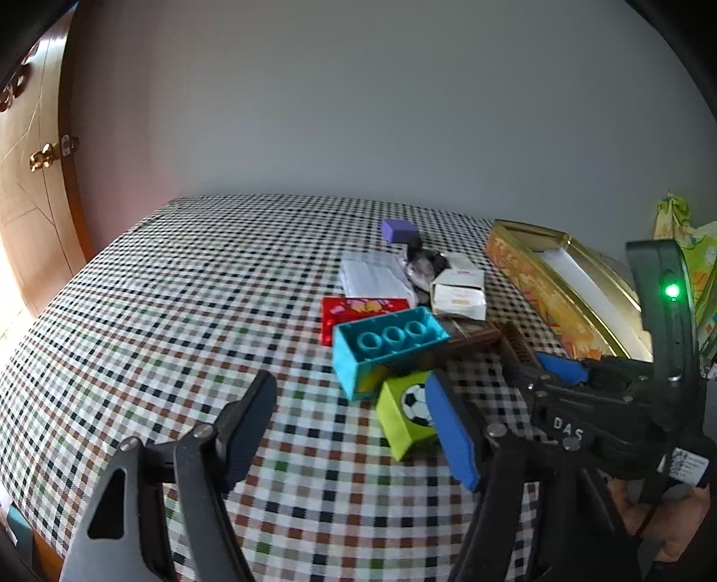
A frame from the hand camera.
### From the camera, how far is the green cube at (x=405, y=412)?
I'd say 13.7 cm.

